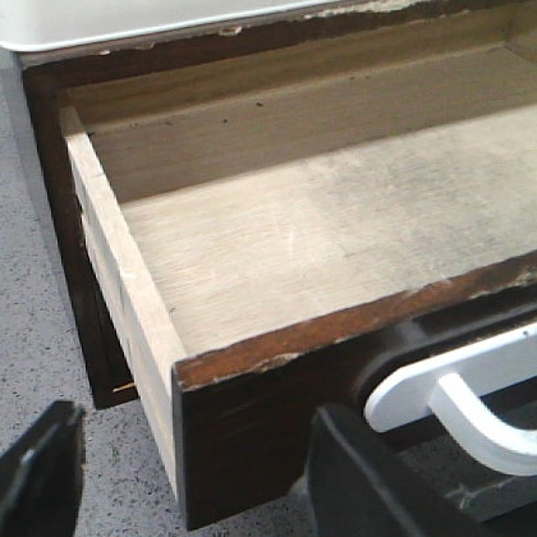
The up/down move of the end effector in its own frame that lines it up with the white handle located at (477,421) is 2.9 cm down.
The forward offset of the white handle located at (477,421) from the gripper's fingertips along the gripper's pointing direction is 5.0 cm.
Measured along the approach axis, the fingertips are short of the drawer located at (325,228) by 19.5 cm.
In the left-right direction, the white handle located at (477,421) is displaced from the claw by 7.8 cm to the right.
